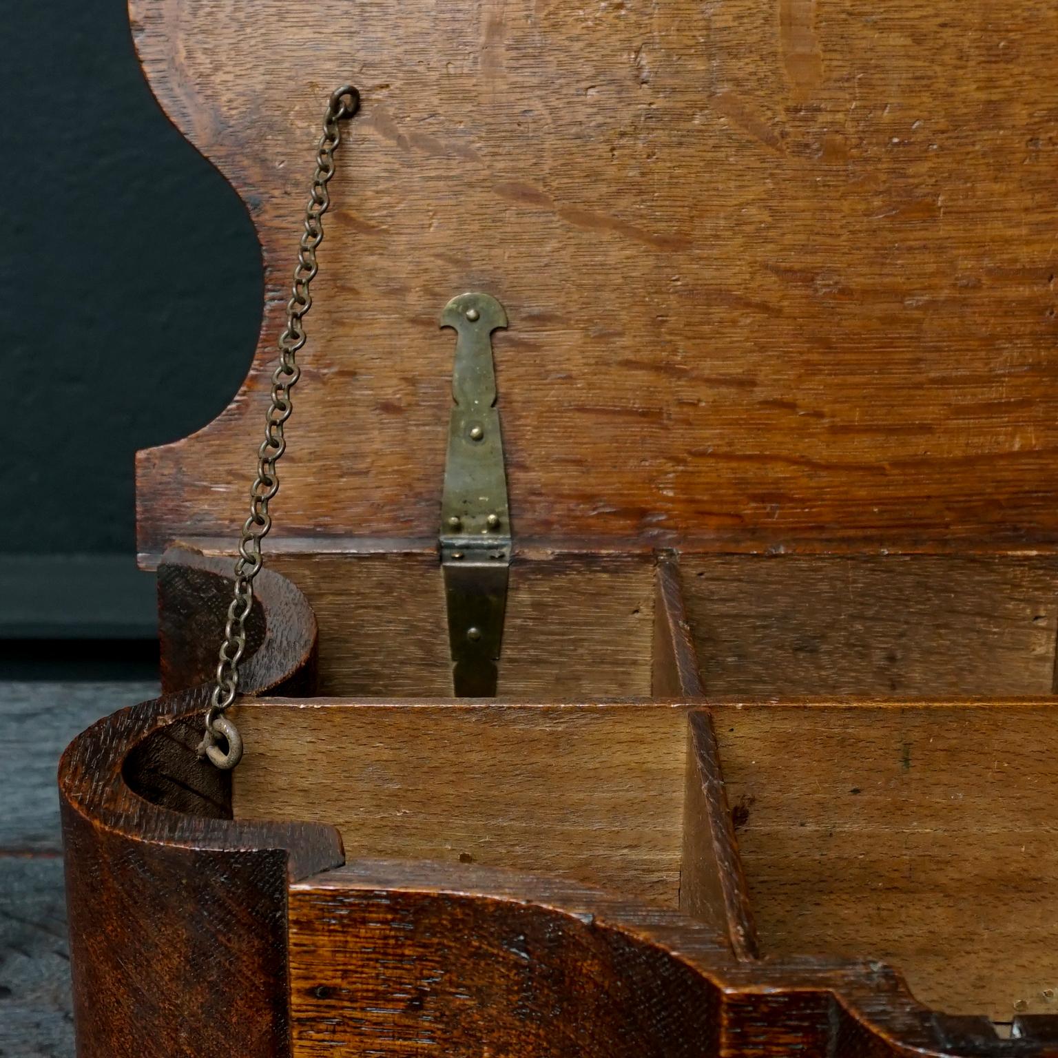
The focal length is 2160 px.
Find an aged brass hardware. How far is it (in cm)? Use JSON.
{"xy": [475, 503], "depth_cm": 51.5}
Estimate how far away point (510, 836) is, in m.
0.426
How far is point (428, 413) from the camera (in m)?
0.513
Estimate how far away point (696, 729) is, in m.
0.416
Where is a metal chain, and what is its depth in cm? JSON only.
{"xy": [272, 444], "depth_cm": 46.1}
